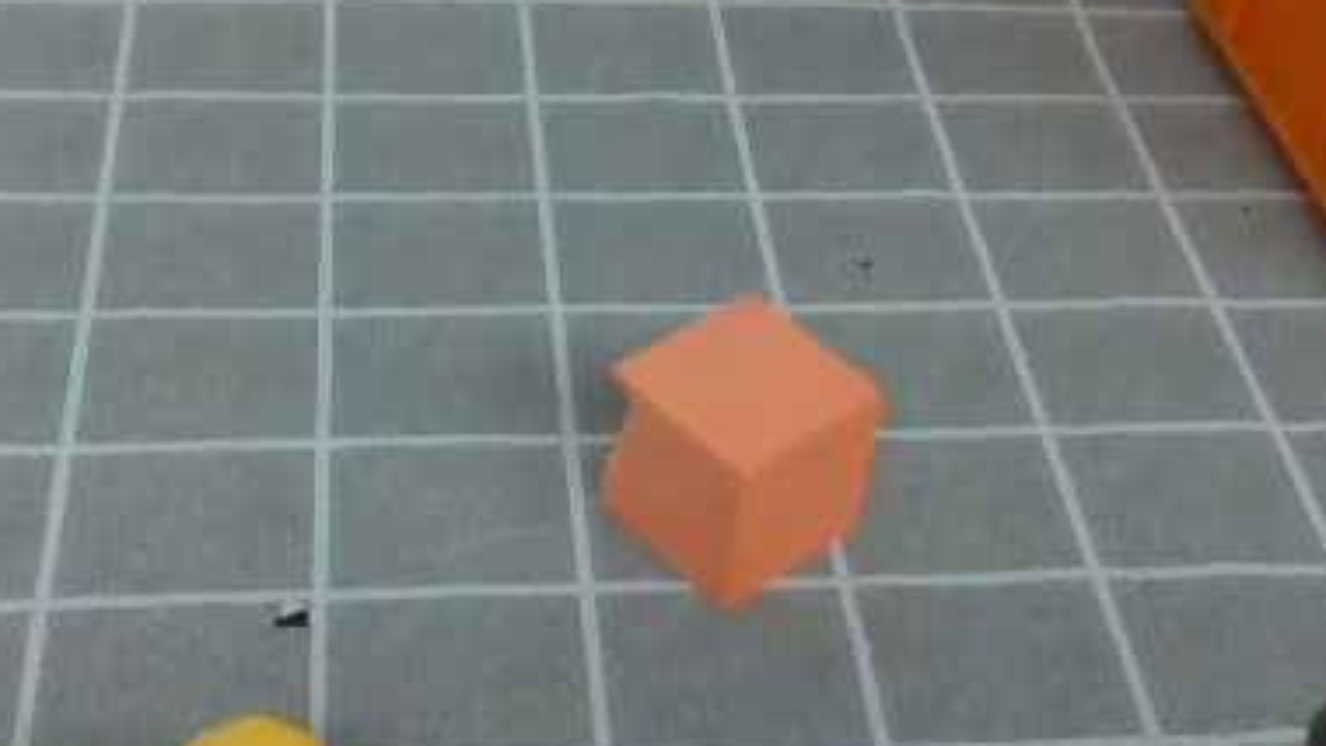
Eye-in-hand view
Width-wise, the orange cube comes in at 54 millimeters.
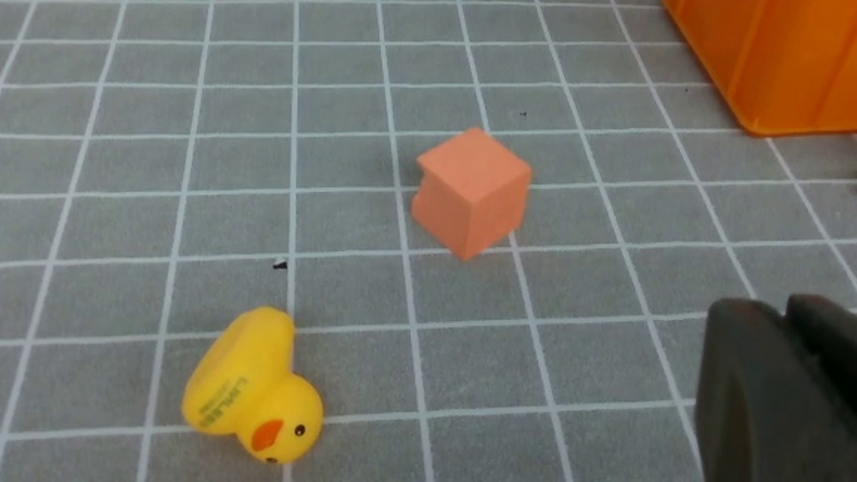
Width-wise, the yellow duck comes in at 45 millimeters.
